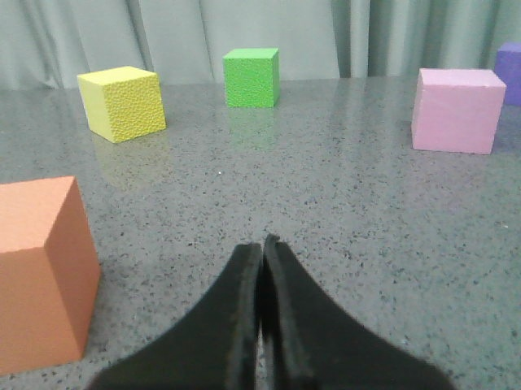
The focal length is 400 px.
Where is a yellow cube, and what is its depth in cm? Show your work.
Position in the image: (122, 97)
Edge pixels: (85, 110), (161, 97)
Size in pixels = √((161 − 85)² + (110 − 97)²) = 77 px
Physical size ≈ 8.2 cm
Distance from the camera = focal length × physical size / size in pixels = 400 × 8.2 / 77 = 42.6 cm
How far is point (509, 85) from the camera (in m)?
0.459
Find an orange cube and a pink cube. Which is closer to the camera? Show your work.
Orange cube: pixel (50, 267), depth ≈ 15.4 cm
Pink cube: pixel (458, 101), depth ≈ 33.4 cm
Depths: 15.4 < 33.4
Closer to the camera: orange cube
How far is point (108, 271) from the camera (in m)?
0.229
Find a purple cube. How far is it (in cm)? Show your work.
Position in the image: (507, 68)
Edge pixels: (507, 42), (507, 104)
Size in pixels = 104 − 42 = 62 px
Physical size ≈ 7.3 cm
Distance from the camera = focal length × physical size / size in pixels = 400 × 7.3 / 62 = 47.1 cm
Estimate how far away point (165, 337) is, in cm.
6.8
